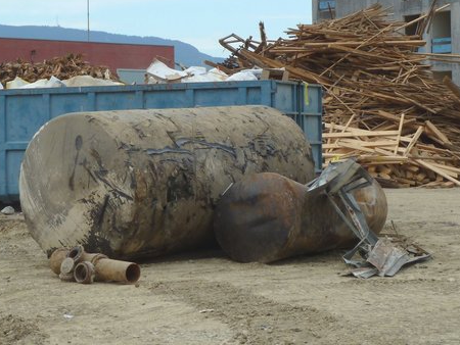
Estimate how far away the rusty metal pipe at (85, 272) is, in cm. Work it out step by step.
Opposite edges: (84, 261), (84, 284)
True size ≈ 20.5 cm
Apparent size = 284 - 261 = 23 px
Focal length ≈ 990 px
Depth = focal length · true size / apparent size = 990 · 20.5 / 23 = 882.4 cm
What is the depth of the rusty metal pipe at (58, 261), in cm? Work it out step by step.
Opposite edges: (64, 248), (54, 273)
True size ≈ 25.7 cm
Apparent size = √((64 - 54)² + (273 - 248)²) = 27 px
Depth = focal length · true size / apparent size = 990 · 25.7 / 27 = 942.3 cm
